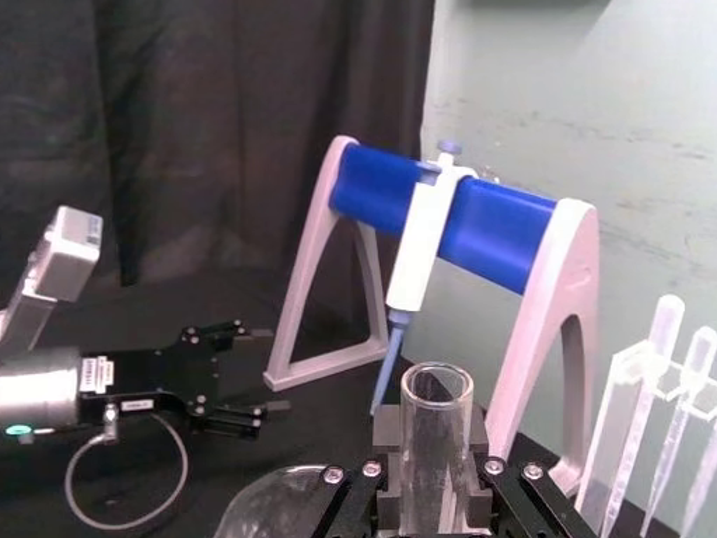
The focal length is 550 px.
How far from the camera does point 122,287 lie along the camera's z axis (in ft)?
2.757

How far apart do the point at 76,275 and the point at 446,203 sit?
25.8cm

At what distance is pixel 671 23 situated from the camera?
63.5cm

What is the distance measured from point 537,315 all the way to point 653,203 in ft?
1.453

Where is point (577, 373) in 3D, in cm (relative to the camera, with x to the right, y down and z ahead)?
(17.5, 8.3, 43.4)

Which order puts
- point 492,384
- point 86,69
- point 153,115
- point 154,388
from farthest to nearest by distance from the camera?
point 492,384, point 153,115, point 86,69, point 154,388

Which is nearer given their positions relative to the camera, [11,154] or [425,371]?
[425,371]

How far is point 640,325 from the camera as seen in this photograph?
0.749 metres

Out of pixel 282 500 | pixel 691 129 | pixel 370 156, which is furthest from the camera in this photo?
pixel 691 129

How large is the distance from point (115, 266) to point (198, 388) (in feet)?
1.531

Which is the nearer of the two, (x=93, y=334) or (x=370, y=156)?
(x=370, y=156)

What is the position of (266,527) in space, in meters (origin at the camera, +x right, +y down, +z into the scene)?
(-0.053, 0.150, 0.329)

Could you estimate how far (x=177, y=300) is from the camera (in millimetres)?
810

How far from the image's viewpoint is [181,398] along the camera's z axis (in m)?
0.416

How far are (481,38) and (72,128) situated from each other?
607 millimetres

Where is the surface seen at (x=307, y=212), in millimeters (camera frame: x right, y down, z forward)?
(-86, -97, 941)

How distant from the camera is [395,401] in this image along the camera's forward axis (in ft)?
2.027

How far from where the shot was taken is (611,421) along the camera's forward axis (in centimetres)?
36.1

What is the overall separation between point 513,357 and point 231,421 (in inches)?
8.38

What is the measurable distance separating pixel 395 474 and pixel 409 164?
37.3cm

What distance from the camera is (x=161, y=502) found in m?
0.464

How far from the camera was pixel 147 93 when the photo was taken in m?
0.754

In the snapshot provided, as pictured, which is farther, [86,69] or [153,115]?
[153,115]
